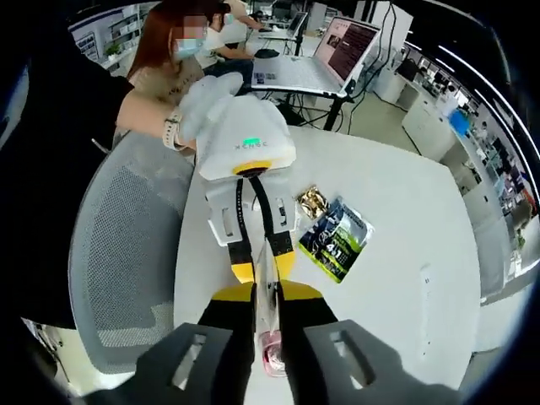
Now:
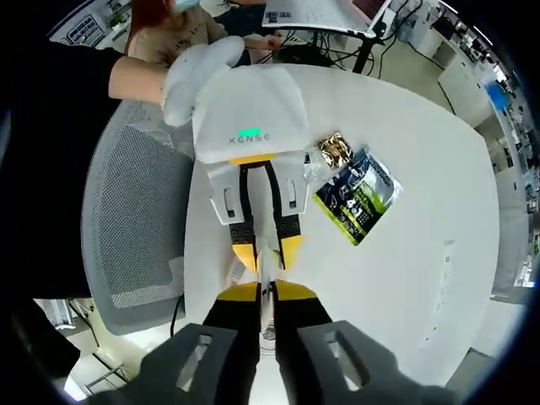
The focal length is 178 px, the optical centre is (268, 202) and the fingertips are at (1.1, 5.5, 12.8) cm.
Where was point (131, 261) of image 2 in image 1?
[118, 302]
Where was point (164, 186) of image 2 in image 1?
[154, 237]
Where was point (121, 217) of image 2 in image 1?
[111, 257]
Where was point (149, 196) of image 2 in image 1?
[140, 243]
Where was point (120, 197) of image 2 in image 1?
[112, 238]
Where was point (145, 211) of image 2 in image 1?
[135, 256]
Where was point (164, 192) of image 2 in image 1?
[153, 243]
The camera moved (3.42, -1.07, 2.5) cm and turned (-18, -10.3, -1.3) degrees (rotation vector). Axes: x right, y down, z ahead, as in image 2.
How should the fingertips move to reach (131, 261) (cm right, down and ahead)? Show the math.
In image 1: (118, 302)
Lens distortion: too large to triangulate
Depth by eye ≈ 22.1 cm
Right of the camera ≈ -23.1 cm
Down from the camera ≈ 10.1 cm
From the fingertips = (right, down, depth) − fingertips = (-23.1, 10.1, 22.1) − (1.1, 5.5, 12.8) = (-24.2, 4.6, 9.3) cm
Would closing now pinch that exact spot? no
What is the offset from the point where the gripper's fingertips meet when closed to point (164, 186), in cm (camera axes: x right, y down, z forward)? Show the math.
In image 1: (154, 237)
Lens distortion: too large to triangulate
Depth by eye ≈ 28.4 cm
Right of the camera ≈ -18.8 cm
Down from the camera ≈ -2.8 cm
From the fingertips = (right, down, depth) − fingertips = (-18.8, -2.8, 28.4) − (1.1, 5.5, 12.8) = (-19.9, -8.3, 15.6) cm
Would closing now pinch that exact spot? no
